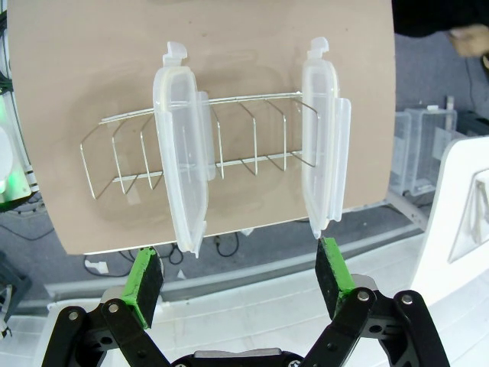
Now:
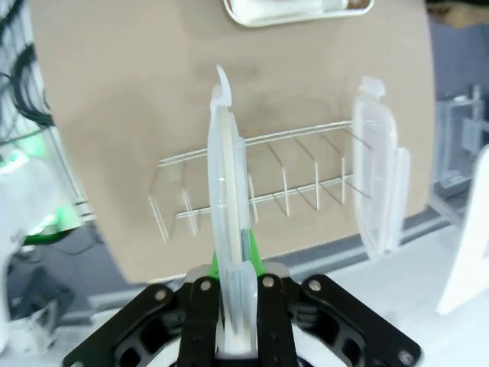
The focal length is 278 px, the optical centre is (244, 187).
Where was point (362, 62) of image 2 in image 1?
[318, 35]
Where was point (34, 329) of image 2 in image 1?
out of view
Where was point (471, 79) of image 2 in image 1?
[446, 90]
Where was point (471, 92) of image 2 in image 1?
[445, 103]
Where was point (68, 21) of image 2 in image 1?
out of view
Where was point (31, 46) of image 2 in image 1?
[5, 13]
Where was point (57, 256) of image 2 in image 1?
[16, 240]
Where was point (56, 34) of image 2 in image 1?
out of view
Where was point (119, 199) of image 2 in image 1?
[61, 159]
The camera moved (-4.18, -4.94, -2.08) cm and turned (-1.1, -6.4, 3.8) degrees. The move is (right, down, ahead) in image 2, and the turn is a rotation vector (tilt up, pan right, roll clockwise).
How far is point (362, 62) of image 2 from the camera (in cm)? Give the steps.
Match in image 1: (318, 35)
Lens distortion: too large to triangulate
Estimated depth ≈ 34.8 cm
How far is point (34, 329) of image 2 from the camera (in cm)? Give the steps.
Match in image 1: out of view, so can't triangulate
Estimated depth ≈ 110.0 cm
